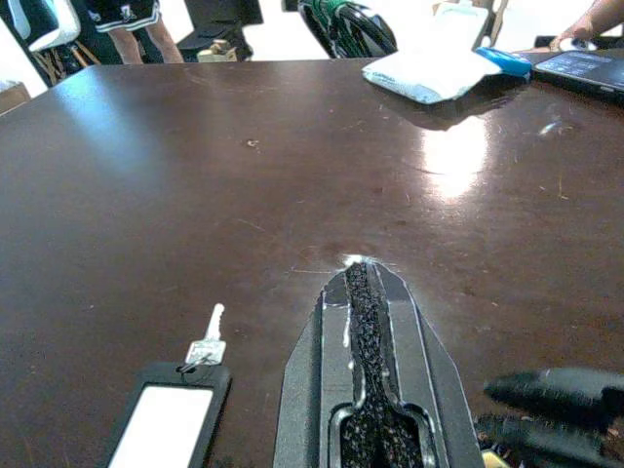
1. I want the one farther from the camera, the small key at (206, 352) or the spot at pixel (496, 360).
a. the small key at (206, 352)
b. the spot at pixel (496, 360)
a
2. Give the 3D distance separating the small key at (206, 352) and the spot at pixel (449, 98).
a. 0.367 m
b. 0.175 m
a
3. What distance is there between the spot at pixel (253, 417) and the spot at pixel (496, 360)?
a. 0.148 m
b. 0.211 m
a
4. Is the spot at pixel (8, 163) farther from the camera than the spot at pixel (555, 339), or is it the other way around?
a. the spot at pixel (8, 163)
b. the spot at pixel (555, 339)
a
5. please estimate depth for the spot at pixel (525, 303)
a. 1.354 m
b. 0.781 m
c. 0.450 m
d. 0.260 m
d
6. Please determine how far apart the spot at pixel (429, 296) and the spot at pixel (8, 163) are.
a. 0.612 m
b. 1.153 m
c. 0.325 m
a
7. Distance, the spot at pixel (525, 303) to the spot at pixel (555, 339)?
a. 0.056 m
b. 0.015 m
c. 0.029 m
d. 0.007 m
c
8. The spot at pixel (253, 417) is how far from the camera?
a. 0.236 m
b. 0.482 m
a
